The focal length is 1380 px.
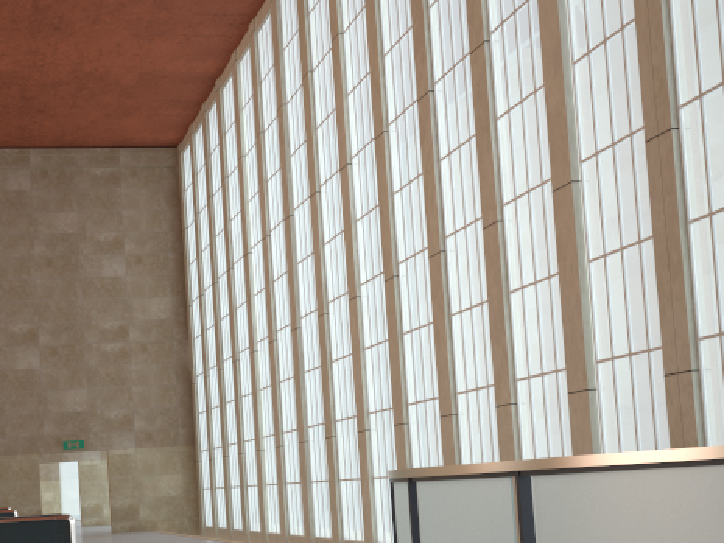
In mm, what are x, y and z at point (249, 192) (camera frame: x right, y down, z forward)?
(-3985, -2789, 49072)

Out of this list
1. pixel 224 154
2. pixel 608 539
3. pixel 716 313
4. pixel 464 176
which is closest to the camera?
pixel 608 539

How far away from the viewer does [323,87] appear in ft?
129

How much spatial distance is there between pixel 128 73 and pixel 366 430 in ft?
72.0

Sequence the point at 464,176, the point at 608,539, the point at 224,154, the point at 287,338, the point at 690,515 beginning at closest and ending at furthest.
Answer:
1. the point at 690,515
2. the point at 608,539
3. the point at 464,176
4. the point at 287,338
5. the point at 224,154

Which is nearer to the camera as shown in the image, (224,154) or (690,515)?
(690,515)

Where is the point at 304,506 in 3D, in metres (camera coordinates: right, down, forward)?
(-1.77, 7.23, 41.97)

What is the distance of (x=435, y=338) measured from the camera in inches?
1189

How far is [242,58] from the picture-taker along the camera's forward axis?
49531 mm

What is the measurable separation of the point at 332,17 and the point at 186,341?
89.6 ft

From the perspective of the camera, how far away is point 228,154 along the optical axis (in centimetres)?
5266

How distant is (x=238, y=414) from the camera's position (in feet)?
169

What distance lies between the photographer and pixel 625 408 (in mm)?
22096

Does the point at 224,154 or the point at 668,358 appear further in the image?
the point at 224,154

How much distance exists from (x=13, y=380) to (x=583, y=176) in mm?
41288

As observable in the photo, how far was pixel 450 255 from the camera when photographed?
97.1 ft

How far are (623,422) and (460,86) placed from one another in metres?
9.43

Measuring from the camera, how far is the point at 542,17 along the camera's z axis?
24.6m

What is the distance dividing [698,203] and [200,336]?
137 ft

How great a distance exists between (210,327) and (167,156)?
32.4 feet

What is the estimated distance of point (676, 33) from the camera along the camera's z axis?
67.3 ft

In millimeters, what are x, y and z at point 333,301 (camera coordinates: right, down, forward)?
(-791, 837, 38545)

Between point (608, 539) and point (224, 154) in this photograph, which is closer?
point (608, 539)
